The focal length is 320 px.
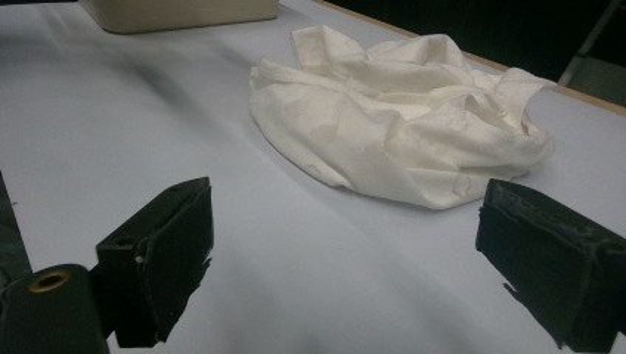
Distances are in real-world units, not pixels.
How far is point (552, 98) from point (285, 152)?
334mm

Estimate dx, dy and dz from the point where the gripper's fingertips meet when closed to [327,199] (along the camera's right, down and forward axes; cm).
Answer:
(0.0, 0.8, 9.1)

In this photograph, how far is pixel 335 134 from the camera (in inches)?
7.70

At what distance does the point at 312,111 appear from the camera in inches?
8.23

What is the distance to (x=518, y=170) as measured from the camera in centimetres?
22.5

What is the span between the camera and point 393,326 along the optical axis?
14.4 cm

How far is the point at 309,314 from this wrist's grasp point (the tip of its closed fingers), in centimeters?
6.6

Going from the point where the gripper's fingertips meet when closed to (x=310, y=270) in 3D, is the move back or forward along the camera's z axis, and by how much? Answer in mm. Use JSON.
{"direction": "forward", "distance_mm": 51}

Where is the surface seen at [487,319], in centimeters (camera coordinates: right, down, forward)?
(8.3, 6.7, 15.0)

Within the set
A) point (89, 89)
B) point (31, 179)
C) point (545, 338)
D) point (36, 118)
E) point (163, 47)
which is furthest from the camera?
point (163, 47)

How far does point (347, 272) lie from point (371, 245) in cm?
2.3

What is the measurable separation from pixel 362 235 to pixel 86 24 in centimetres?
45.4

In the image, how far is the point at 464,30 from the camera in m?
1.161

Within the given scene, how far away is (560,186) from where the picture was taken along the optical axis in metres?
0.237

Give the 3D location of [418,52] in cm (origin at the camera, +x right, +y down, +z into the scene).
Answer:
(9.0, -10.6, 27.2)

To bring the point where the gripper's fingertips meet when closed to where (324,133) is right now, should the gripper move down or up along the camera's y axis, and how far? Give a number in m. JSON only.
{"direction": "up", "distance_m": 0.033}

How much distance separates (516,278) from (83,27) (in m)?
0.516

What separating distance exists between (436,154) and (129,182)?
19.3cm

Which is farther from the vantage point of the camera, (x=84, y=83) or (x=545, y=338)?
(x=84, y=83)

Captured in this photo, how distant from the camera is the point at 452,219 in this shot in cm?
20.1

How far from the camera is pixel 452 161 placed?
0.203m

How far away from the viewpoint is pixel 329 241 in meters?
0.178

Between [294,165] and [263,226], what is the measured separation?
0.195 ft

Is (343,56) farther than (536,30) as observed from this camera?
No

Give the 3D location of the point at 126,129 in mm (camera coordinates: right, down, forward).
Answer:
(-141, -36, 242)

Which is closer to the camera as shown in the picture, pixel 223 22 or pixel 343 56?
pixel 343 56

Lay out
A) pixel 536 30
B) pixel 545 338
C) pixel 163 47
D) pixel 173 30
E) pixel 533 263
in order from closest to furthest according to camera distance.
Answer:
pixel 533 263
pixel 545 338
pixel 163 47
pixel 173 30
pixel 536 30
